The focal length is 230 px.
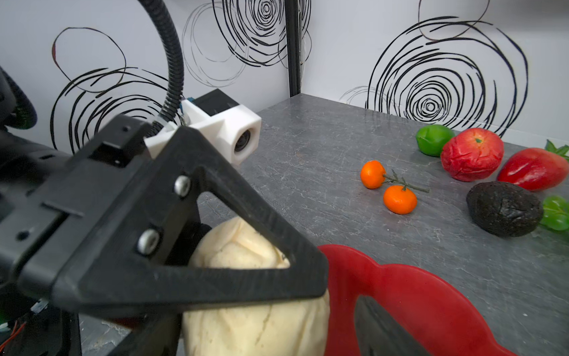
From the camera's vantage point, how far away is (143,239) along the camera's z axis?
0.07m

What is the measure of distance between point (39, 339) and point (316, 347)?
325 millimetres

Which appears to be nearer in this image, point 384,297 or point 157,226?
point 157,226

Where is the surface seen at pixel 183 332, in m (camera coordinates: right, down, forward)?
(-0.038, 0.055, 0.082)

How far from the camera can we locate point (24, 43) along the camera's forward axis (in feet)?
1.21

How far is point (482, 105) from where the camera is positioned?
1.703 ft

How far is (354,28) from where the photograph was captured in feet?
2.12

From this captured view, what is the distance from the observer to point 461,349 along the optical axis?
0.19 meters

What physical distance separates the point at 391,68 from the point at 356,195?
0.41m

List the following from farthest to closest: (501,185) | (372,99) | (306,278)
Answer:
(372,99), (501,185), (306,278)

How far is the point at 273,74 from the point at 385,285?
712mm

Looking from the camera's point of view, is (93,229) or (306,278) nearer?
(93,229)

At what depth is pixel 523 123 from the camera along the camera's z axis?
1.590 feet

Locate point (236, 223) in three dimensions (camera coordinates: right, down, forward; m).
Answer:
(-0.022, 0.019, 0.099)

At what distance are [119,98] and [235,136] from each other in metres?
0.52

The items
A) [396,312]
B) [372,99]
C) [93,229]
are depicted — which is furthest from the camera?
[372,99]

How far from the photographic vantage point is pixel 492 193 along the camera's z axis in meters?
0.30

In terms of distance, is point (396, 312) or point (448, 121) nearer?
point (396, 312)

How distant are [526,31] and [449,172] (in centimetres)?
28.4

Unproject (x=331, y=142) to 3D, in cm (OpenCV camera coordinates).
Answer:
(10.3, -7.6, 52.3)

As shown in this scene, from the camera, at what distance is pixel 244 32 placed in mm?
655

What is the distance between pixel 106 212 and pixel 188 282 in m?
0.03

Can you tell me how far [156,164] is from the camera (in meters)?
0.08
